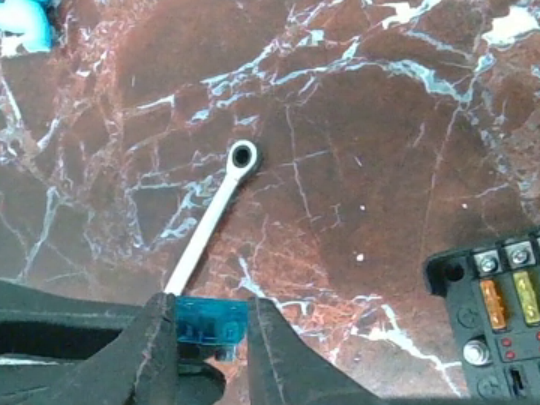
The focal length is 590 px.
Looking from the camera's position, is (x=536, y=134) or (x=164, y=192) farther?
(x=164, y=192)

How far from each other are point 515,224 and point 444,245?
0.03 meters

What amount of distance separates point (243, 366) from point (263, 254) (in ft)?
0.21

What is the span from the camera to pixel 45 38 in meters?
0.43

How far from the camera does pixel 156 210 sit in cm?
37.0

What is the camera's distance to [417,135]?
0.938 ft

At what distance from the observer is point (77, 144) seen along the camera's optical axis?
41.8 cm

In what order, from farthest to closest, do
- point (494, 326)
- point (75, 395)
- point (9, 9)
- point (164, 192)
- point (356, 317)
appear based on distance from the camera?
point (9, 9)
point (164, 192)
point (356, 317)
point (494, 326)
point (75, 395)

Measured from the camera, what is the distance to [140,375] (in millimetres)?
89

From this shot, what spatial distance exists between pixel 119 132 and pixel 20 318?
257 mm

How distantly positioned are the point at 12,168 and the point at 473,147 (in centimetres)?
35.1

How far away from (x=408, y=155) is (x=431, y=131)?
15 mm

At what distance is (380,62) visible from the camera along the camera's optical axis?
0.30 m

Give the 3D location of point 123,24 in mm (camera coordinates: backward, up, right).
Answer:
(-404, 122, -101)

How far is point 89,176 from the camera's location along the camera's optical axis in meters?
0.41

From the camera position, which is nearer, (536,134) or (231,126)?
(536,134)

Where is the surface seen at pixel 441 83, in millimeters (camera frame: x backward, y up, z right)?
(-283, 55, 79)

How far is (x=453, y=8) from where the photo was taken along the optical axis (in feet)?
0.93

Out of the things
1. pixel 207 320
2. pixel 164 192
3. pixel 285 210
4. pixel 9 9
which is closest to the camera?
pixel 207 320

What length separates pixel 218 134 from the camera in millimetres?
350

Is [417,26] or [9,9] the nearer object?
[417,26]

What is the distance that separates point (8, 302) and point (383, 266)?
7.15 inches

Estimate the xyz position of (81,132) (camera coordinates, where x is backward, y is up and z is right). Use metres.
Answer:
(-0.417, 0.050, -0.136)
